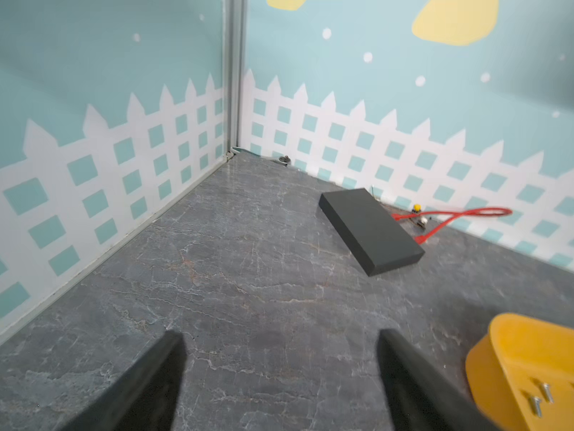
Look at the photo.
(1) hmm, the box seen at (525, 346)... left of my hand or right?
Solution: That's right.
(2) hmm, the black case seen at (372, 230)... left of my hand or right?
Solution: That's right.
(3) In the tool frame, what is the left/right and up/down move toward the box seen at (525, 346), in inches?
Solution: It's 10.8 inches right and 6.2 inches down in the gripper's frame.
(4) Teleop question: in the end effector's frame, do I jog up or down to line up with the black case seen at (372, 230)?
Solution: Move the gripper down.
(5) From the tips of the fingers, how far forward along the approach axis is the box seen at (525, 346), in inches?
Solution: The box seen at (525, 346): 4.3 inches.
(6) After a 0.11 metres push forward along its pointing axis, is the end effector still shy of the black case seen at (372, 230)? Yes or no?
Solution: yes
